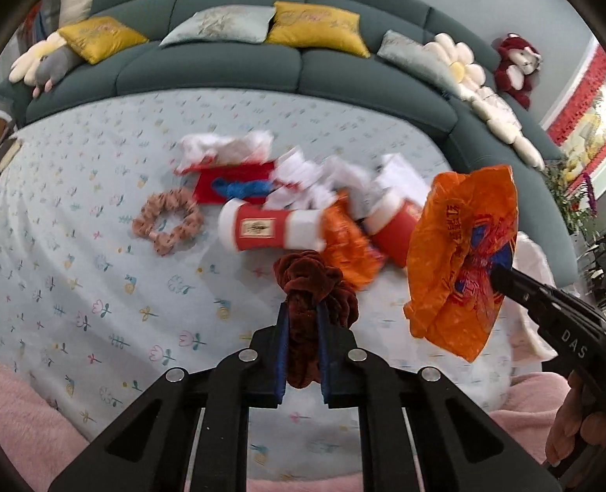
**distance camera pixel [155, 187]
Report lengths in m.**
0.244 m

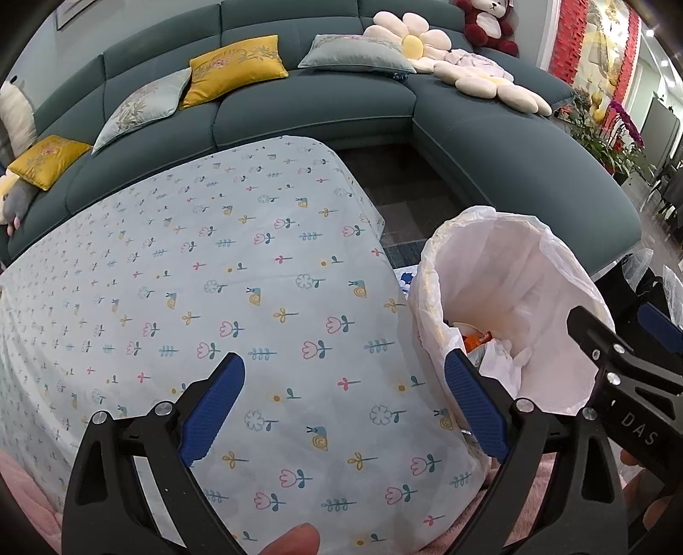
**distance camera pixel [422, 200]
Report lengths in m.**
0.977 m

